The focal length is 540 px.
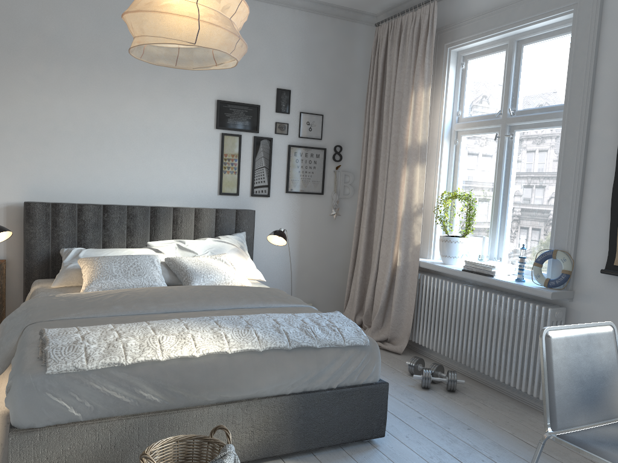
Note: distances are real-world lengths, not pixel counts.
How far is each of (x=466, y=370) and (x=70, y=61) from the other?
11.7ft

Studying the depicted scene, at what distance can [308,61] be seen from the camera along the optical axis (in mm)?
4620

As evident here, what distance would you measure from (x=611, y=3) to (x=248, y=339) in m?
2.60

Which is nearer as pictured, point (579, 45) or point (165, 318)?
point (165, 318)

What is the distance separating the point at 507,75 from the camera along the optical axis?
11.9 ft

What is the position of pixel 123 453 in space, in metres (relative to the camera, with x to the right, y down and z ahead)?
(-0.73, 0.84, 2.10)

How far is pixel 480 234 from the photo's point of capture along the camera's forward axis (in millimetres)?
3902

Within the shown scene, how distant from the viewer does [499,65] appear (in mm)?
3751

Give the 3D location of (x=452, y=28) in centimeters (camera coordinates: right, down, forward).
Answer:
(107, -159, 398)

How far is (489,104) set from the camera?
3835 millimetres

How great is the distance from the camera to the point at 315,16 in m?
4.61

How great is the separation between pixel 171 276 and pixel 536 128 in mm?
2588

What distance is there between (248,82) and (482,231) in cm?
221

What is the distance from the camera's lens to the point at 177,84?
4.16 meters

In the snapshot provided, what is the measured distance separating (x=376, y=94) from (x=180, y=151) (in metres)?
1.67

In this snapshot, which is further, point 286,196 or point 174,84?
point 286,196

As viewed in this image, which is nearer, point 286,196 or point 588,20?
point 588,20

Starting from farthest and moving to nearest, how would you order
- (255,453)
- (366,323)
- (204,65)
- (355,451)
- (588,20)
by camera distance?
(366,323) > (588,20) > (355,451) > (255,453) > (204,65)

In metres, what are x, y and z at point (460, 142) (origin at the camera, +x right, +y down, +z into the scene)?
(1.15, -0.75, 4.07)

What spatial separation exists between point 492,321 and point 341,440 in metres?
1.42

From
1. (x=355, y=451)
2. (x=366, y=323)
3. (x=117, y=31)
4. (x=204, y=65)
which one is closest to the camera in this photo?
(x=204, y=65)

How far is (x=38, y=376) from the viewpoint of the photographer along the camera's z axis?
6.46ft

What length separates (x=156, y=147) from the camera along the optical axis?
4.15 m
